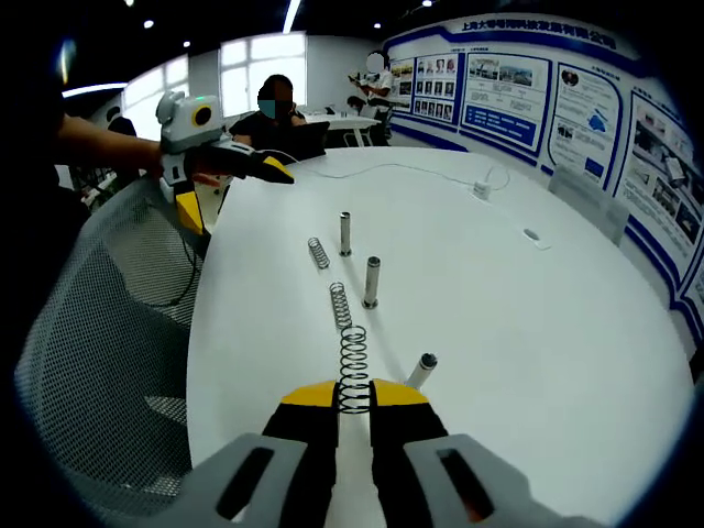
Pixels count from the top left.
What's the as-the-crow-flies distance from the point at column 304, row 304 to the point at column 329, row 299 (mm)?
My estimate is 28 mm.
Can you see whether the point at column 304, row 304 or the point at column 457, row 270 is farther from the camera?
Farther: the point at column 457, row 270
How far from the camera would you say the point at column 519, row 230 is (mm)?
390 mm or so.
